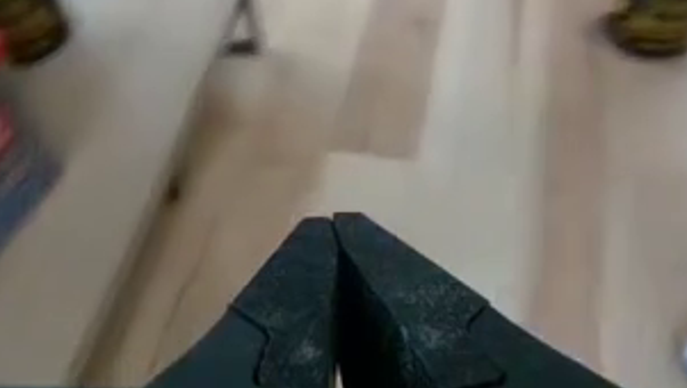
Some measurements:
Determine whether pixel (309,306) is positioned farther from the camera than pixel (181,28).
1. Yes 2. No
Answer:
2.
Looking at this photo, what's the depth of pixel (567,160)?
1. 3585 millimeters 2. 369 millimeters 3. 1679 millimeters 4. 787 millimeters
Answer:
2.
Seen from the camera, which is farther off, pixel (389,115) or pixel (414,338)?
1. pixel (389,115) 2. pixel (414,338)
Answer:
1.
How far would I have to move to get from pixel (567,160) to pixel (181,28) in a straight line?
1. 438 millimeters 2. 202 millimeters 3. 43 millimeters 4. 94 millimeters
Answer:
2.
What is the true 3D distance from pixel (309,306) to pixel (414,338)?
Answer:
11 millimeters.
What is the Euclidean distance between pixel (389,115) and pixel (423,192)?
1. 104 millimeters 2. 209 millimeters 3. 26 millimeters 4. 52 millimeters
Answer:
4.
